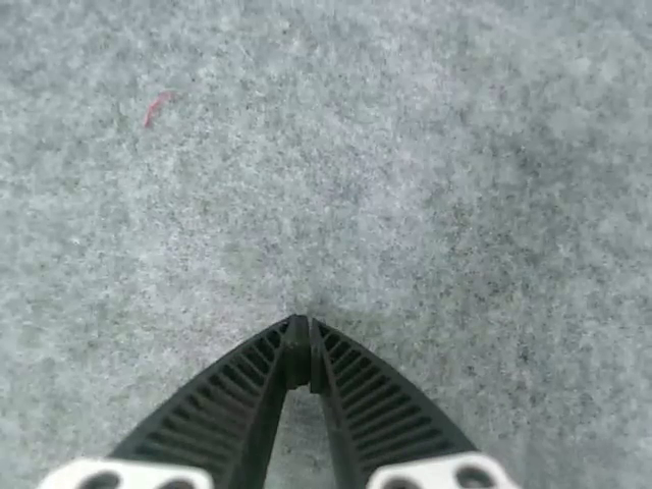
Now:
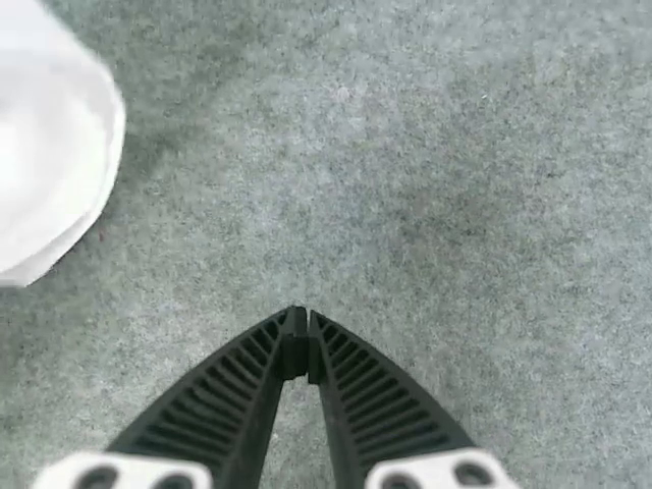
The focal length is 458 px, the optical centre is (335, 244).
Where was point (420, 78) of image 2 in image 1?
out of view
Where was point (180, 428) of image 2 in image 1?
on the gripper
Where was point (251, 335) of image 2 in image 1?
on the gripper
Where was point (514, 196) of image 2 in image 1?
out of view
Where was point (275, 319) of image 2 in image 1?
on the gripper
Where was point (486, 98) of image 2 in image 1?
out of view
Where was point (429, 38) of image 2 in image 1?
out of view
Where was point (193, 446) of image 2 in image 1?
on the gripper
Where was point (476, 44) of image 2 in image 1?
out of view
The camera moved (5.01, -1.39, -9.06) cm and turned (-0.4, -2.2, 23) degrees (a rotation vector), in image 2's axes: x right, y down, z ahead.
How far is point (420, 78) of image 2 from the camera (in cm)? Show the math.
Match in image 1: out of view, so can't triangulate
Estimated depth ≈ 24.7 cm
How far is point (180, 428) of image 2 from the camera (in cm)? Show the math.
Match in image 1: it moves with the camera, so can't triangulate
Estimated depth ≈ 8.5 cm
